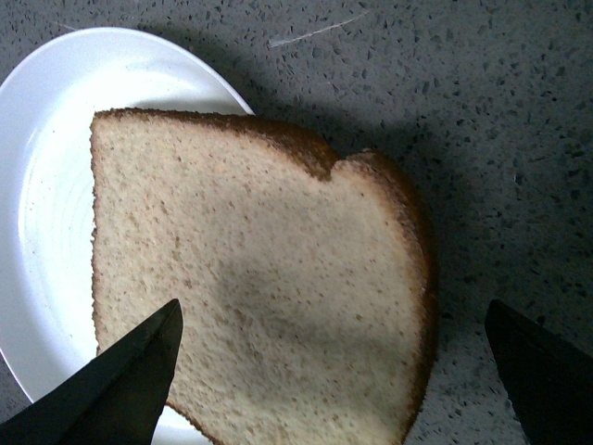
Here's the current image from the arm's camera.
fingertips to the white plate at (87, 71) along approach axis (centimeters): 8.1
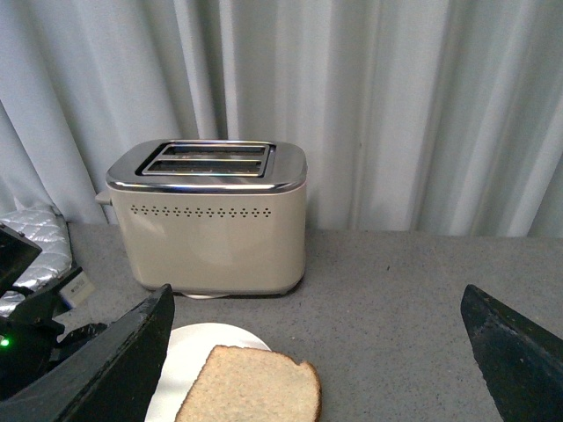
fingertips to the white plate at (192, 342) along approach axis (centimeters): 21.5
